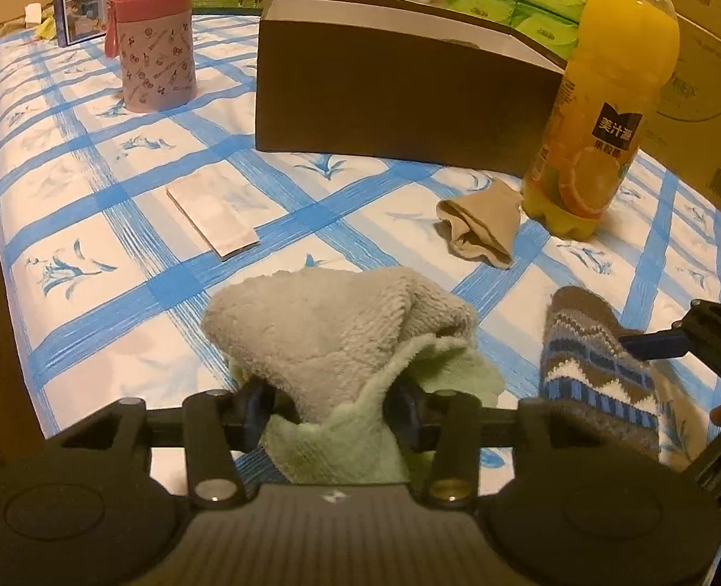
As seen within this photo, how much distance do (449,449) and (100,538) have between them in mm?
64

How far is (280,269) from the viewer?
0.785 feet

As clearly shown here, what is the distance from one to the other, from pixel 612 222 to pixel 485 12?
497 millimetres

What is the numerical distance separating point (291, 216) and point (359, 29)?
15.2cm

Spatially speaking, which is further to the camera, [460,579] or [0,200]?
[0,200]

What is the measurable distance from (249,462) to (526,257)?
0.244m

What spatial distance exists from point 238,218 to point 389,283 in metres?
0.172

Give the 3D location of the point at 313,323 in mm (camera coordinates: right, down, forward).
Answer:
(-13, 9, 114)

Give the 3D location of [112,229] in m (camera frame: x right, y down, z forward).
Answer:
(-0.170, -0.043, 0.235)

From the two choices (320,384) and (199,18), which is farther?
(199,18)

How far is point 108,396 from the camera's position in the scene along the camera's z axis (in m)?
0.164

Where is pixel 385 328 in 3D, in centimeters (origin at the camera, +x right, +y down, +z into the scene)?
(0.7, 1.0, 11.4)

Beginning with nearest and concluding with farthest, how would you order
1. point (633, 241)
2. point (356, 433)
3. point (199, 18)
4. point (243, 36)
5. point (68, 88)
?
point (356, 433)
point (633, 241)
point (68, 88)
point (243, 36)
point (199, 18)

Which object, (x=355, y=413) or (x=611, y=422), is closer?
(x=355, y=413)

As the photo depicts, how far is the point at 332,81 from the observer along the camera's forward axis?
0.926 ft

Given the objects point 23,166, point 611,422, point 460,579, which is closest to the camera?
point 460,579

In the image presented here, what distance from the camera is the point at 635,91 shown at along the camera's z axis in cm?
22.1

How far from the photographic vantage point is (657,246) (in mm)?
352

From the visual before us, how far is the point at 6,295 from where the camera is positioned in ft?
0.634

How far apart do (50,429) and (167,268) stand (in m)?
0.120

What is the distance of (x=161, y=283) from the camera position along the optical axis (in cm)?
21.5

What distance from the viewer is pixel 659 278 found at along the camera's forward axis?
1.025ft

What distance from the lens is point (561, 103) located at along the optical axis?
27.3cm
